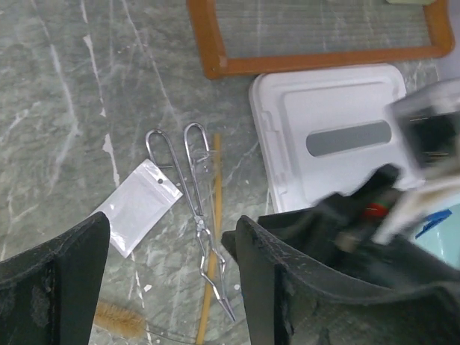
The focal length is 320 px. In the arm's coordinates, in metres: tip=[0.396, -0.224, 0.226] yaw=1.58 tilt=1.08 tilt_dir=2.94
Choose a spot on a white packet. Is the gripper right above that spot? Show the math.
White packet: at (140, 201)
Going straight down, the gripper lands at: (107, 224)
Error right in the picture ≈ 0.035 m
Error up in the picture ≈ 0.027 m
Picture right, in the arm's axes = (cos(yaw), sin(yaw)) = (cos(1.58), sin(1.58)) = (-0.009, 1.000)
Picture up, in the arm's axes = (-sin(yaw), cos(yaw)) = (-1.000, -0.009)
Move = error right × picture right + error up × picture up = 0.035 × (-0.009, 1.000) + 0.027 × (-1.000, -0.009) = (-0.027, 0.035) m
New position = tip + move = (0.396, -0.224) + (-0.027, 0.035) = (0.369, -0.189) m
Distance to move = √((-0.027)² + 0.035²) = 0.044 m
Lined up (within 0.02 m)? 0.044 ≥ 0.02, so no
